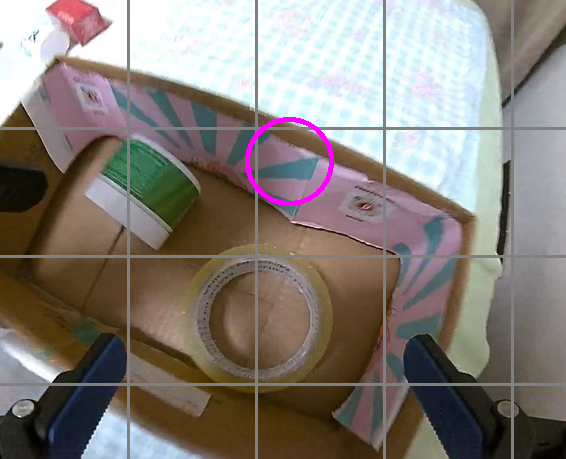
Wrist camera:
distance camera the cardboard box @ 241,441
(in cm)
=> 13.7
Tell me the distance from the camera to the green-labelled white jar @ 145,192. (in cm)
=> 19.5
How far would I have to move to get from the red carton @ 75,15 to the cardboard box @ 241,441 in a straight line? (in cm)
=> 44.0
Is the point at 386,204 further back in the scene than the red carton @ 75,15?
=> no
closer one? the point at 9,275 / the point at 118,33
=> point at 9,275
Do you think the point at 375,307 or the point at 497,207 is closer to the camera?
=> point at 375,307
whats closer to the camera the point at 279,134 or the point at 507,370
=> point at 279,134
